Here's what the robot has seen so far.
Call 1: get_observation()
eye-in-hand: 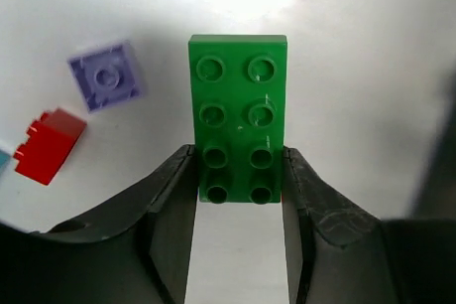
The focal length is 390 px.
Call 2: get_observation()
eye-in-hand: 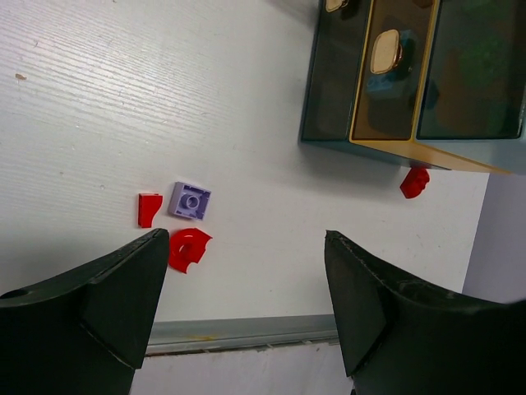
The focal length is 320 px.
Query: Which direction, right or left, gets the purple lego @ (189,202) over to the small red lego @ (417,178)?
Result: right
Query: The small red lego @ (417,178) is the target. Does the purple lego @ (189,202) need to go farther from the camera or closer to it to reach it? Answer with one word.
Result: farther
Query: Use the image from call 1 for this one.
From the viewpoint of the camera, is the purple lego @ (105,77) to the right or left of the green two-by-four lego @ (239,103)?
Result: left
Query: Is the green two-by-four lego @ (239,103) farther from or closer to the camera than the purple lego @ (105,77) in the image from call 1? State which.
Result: closer
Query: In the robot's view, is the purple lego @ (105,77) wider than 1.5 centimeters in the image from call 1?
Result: yes
